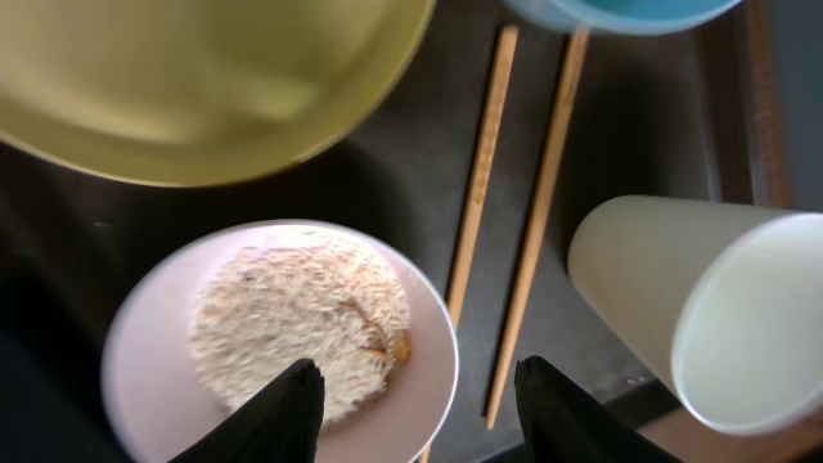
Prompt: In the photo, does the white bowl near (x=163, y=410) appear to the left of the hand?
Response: Yep

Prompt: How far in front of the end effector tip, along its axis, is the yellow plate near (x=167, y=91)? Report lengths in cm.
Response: 9.2 centimeters

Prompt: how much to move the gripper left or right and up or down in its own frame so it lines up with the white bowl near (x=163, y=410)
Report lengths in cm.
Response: Left 9.4 centimeters; down 5.7 centimeters

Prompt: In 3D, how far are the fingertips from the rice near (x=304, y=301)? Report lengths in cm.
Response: 10.0 centimeters

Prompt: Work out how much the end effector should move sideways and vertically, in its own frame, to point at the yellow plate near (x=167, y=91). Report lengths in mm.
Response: Left 92 millimeters; up 51 millimeters

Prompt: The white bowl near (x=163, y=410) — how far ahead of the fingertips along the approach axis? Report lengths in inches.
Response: 1.5 inches

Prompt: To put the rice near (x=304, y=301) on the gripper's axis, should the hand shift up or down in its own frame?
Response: Down

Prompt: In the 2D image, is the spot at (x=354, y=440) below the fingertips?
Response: Yep

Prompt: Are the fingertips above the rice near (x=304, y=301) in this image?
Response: Nope

